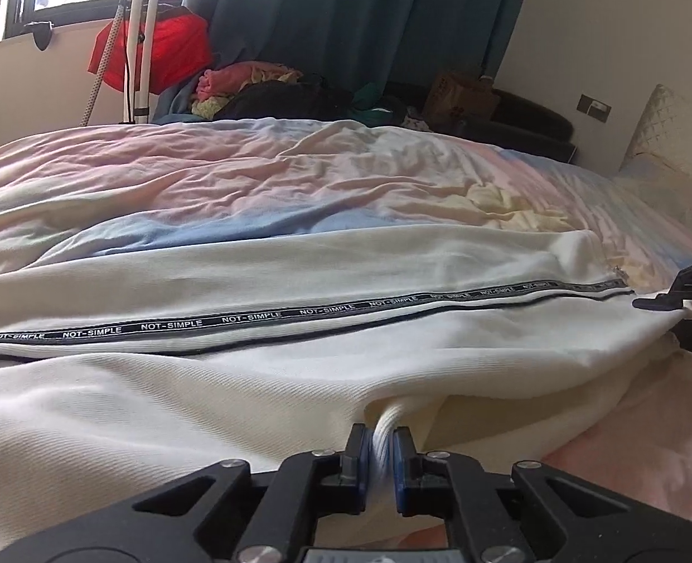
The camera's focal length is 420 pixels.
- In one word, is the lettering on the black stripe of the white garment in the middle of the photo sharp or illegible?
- Sharp
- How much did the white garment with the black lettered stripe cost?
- Can't tell from the photo.
- Order the spot at [156, 53] and the rumpled pastel bedspread at [212, 182] by distance to the camera: which is closest?
- The rumpled pastel bedspread.
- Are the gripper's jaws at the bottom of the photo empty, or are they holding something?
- They are holding a pinched fold of the white fabric.
- How far off is the surface at [135, 200] from whoever took this picture?
- Around 440 mm.
